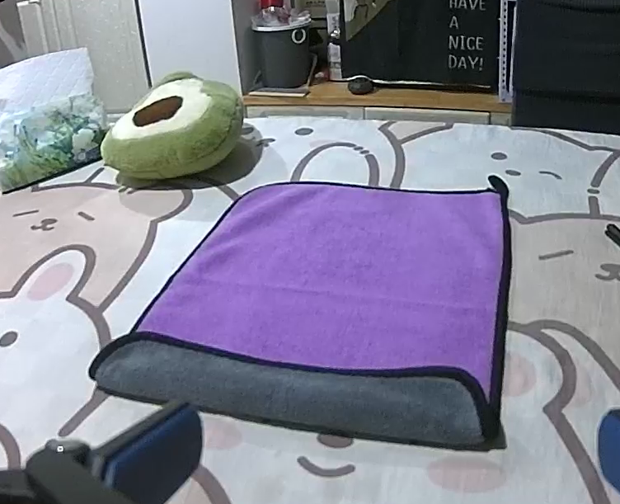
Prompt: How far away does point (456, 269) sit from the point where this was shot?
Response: 51.9cm

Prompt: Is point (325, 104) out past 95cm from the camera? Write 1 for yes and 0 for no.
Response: 1

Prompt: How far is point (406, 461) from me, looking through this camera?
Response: 36.6cm

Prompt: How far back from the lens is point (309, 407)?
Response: 39.5cm

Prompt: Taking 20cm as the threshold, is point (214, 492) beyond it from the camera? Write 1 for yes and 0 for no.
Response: 1

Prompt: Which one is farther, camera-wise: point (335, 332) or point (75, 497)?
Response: point (335, 332)

